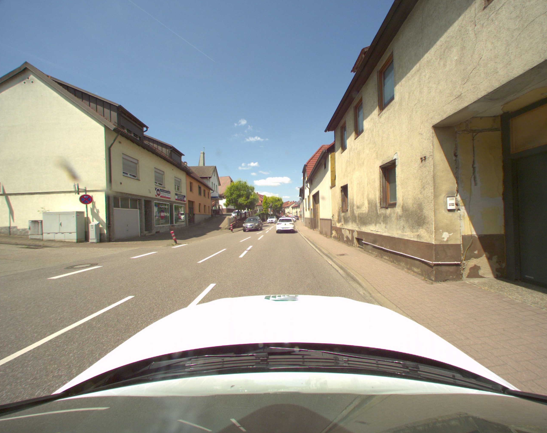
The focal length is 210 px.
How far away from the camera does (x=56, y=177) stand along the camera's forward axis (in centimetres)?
1298

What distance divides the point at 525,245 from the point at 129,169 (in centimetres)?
1940

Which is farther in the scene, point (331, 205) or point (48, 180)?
point (48, 180)

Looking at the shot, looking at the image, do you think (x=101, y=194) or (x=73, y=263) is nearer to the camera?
(x=73, y=263)

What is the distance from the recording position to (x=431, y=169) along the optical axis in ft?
13.3

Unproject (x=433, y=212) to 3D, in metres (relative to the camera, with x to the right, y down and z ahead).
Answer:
(3.18, -0.07, 4.05)

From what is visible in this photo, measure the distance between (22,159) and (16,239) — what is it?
15.8 ft

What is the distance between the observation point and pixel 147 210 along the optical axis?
18.0 metres

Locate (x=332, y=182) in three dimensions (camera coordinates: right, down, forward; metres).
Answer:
(3.52, -2.02, 12.22)

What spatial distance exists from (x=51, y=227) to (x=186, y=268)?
1182cm

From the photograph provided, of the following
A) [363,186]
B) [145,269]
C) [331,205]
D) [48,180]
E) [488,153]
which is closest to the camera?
[488,153]

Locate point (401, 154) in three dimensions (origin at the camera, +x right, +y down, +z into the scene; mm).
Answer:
(3143, -1502, 5001)

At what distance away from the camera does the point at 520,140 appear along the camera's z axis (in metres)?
3.60

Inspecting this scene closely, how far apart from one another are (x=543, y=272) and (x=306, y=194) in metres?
24.1

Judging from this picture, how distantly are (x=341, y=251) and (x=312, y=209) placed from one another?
1299 cm

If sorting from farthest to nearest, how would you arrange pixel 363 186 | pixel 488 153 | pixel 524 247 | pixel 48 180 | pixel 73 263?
pixel 48 180
pixel 73 263
pixel 363 186
pixel 488 153
pixel 524 247

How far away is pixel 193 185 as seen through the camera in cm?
2872

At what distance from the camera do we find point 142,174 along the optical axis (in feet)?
54.6

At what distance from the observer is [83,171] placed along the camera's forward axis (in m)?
12.8

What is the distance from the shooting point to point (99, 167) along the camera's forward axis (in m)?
12.8

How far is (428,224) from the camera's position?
164 inches

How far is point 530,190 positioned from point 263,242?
1036cm

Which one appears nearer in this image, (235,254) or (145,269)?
(145,269)
